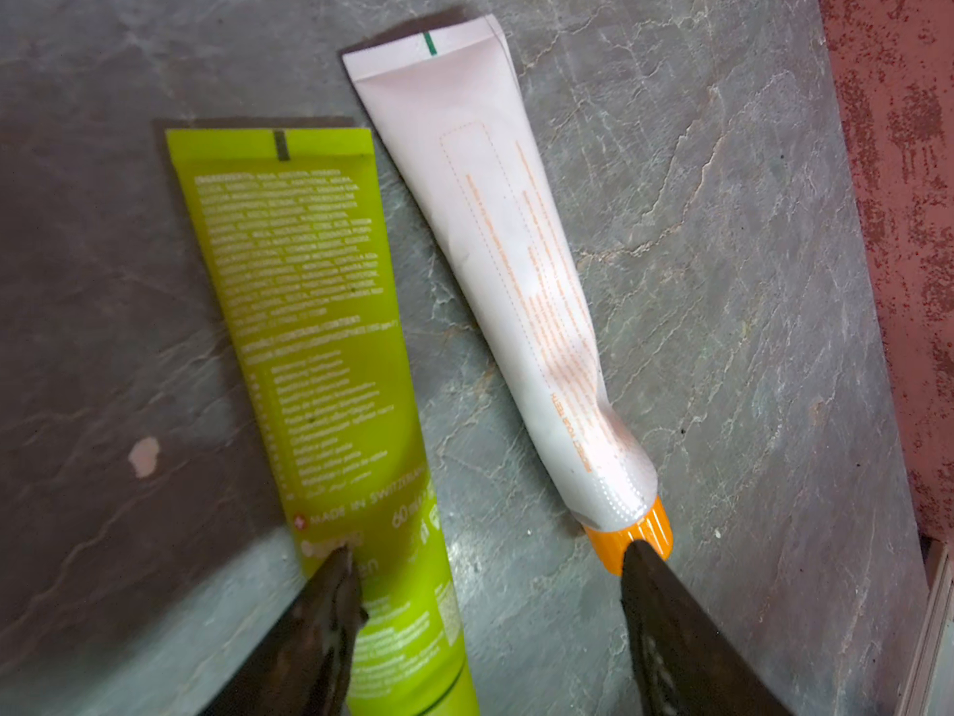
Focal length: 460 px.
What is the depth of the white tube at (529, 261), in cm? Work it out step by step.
Physical span ≈ 16.9 cm
Opposite edges: (416, 35), (670, 543)
Span in the image = √((670 - 416)² + (543 - 35)²) = 568 px
Depth = focal length × physical span / span in the image = 460 × 16.9 / 568 = 13.7 cm
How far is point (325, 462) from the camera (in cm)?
10.5
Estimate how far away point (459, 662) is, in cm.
12.2
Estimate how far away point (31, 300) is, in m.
0.088
